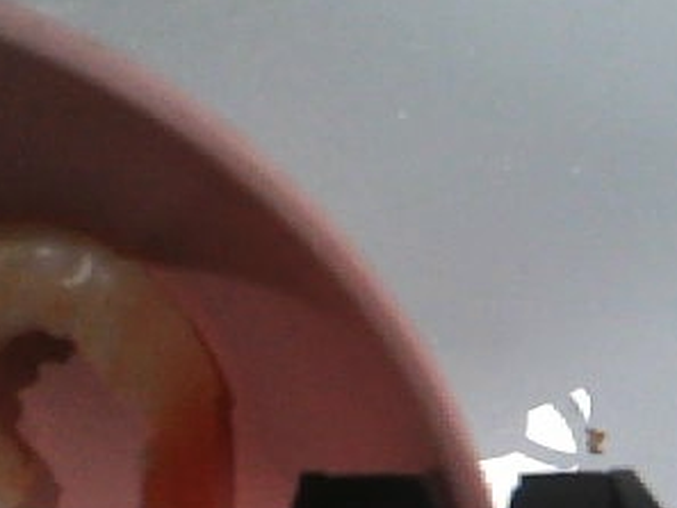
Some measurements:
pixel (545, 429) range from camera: 0.156 metres
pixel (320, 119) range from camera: 0.146 metres
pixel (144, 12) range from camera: 0.143 metres
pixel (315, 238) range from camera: 0.148 metres
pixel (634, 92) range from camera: 0.149 metres
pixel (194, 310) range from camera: 0.146 metres
